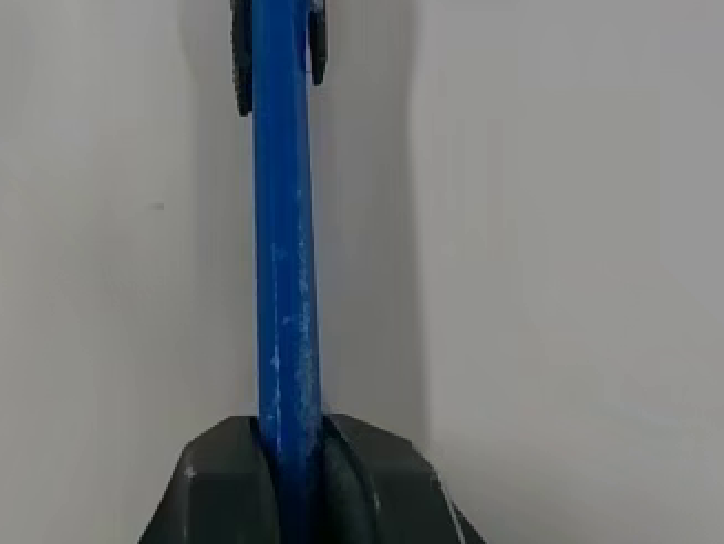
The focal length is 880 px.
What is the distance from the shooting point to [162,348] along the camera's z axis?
0.106 meters

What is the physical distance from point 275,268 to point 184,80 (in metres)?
0.040

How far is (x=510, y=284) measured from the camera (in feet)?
0.363

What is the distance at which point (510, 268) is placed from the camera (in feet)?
0.366

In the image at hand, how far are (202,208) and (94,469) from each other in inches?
1.44

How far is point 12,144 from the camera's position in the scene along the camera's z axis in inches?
4.65

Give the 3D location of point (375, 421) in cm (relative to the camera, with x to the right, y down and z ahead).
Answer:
(0.1, 1.7, 10.2)

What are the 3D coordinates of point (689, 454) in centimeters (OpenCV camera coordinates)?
(3.7, 2.1, 10.3)

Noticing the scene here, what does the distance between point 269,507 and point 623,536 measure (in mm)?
47

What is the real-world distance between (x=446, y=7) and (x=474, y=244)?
0.035m

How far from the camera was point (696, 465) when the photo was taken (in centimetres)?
10.3

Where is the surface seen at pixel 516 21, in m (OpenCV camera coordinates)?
(0.020, -0.033, 0.125)

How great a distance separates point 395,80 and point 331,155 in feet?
0.046

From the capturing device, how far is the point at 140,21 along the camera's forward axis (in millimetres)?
125

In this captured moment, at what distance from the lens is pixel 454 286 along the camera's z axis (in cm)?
11.0

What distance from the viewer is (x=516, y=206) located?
0.377 ft

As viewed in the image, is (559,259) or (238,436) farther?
(559,259)

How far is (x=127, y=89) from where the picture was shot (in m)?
0.121

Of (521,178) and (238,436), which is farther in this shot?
(521,178)

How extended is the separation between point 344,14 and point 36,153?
4.7cm
